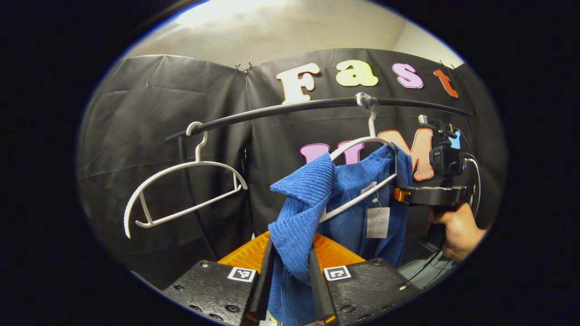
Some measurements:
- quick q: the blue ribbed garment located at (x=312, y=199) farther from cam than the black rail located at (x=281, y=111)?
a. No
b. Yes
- a
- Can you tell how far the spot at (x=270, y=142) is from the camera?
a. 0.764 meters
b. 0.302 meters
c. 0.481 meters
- a
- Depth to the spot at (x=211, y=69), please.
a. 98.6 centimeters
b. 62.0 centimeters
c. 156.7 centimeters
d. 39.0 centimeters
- b
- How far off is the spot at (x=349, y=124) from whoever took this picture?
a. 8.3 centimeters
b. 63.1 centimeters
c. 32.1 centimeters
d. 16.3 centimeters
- b
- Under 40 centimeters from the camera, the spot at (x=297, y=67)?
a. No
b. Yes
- a
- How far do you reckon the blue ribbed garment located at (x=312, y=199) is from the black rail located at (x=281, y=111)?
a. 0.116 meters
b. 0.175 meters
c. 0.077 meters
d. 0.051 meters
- b
